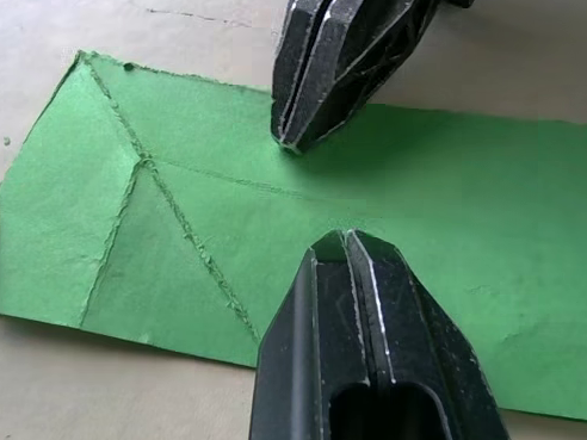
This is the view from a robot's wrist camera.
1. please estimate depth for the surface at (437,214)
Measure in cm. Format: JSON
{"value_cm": 11.0}
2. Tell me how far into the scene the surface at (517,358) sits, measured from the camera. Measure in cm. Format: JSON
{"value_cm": 9.2}
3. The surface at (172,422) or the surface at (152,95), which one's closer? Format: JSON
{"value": "surface at (172,422)"}
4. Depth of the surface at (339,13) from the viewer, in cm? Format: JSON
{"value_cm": 10.0}
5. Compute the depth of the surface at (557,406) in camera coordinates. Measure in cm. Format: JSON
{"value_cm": 9.0}
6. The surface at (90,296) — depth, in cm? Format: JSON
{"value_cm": 9.7}
